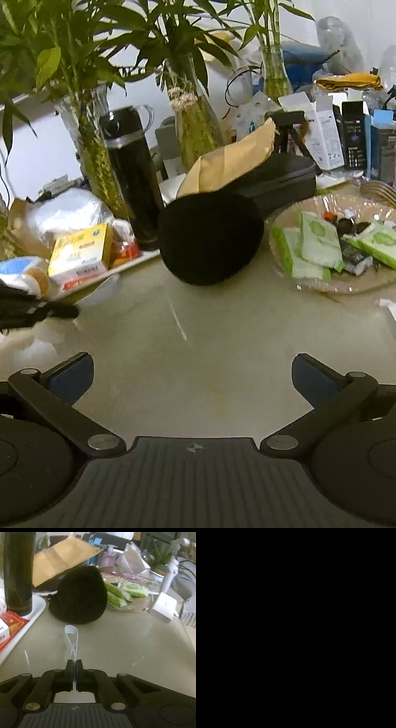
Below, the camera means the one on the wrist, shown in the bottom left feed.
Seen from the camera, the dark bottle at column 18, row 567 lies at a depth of 22 centimeters.
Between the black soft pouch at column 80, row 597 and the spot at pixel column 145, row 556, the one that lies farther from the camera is the spot at pixel column 145, row 556.
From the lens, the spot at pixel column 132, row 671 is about 25 centimeters away.
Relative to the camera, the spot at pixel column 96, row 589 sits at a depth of 30 centimeters.
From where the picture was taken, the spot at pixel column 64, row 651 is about 24 centimeters away.
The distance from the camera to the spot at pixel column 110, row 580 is 53 centimeters.
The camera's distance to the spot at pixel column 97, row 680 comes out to 9 centimeters.
